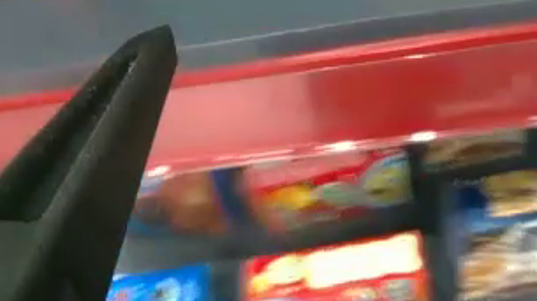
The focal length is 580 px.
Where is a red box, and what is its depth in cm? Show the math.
Pixel: (349, 282)
Edge pixels: (244, 298), (425, 271)
Apparent size = √((425 - 244)² + (298 - 271)²) = 183 px
Physical size ≈ 14.6 cm
Depth = focal length × physical size / apparent size = 580 × 14.6 / 183 = 46.3 cm
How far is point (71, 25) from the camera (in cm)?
21.7
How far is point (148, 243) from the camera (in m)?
0.566
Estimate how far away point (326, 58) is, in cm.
19.8
